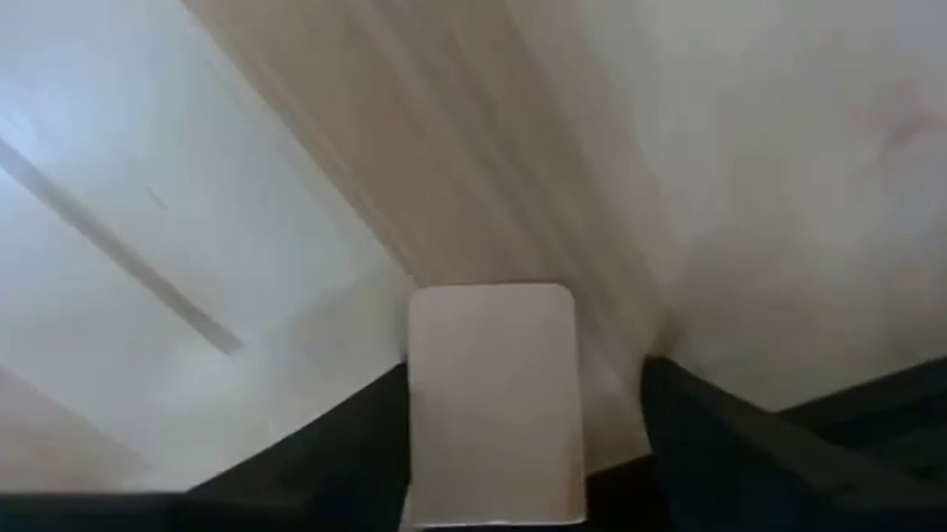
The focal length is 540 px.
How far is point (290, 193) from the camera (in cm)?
8.4
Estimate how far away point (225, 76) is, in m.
0.073
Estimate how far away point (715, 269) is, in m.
0.092
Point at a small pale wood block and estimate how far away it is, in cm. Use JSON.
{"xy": [495, 390], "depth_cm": 9.2}
